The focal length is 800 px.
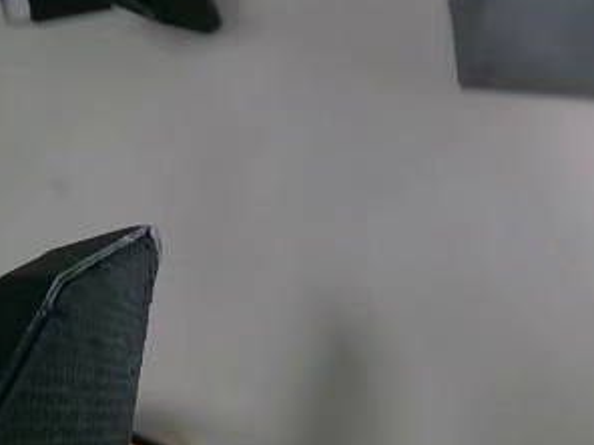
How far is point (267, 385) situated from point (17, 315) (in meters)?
0.100

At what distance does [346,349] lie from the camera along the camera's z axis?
0.567ft

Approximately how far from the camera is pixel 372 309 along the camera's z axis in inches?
7.05

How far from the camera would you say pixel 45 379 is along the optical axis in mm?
70

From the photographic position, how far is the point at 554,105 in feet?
0.749

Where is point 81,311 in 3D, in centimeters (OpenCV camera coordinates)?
(-2.1, 0.9, 7.8)

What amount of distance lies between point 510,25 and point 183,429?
0.142 m

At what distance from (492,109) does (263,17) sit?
7.6 cm

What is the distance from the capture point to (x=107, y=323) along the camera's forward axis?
0.085 metres

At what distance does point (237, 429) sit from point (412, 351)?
0.135ft

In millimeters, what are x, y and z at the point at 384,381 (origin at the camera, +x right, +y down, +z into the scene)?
(19, 34, 168)

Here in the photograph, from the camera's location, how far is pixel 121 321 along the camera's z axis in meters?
0.089

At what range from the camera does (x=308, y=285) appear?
0.598 feet

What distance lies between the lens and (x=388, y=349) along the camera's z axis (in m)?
0.173

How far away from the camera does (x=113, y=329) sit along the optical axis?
0.087 metres

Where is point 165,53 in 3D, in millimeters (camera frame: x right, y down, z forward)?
(-37, -49, 230)
